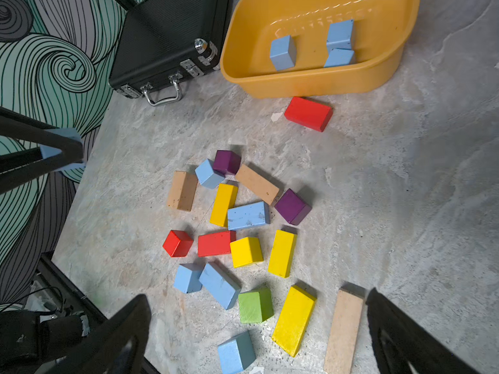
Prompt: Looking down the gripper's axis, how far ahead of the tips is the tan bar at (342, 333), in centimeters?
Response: around 7.2cm

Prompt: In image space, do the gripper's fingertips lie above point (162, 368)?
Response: yep

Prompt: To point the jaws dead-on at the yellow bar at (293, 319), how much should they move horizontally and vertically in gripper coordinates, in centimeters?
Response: right 4.4cm / down 14.9cm

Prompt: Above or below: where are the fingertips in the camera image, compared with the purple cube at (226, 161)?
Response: below

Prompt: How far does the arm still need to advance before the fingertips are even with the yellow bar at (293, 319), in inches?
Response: around 3.6in

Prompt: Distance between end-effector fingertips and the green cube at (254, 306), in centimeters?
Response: around 18.1cm

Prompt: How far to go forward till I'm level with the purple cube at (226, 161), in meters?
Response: around 0.244m

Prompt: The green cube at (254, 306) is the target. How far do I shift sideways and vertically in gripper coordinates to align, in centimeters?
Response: right 0.1cm / down 14.7cm

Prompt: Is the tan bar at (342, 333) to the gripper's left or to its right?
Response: right

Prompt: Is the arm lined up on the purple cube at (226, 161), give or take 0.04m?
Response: nope

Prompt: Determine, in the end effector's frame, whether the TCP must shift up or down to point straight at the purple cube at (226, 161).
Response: down

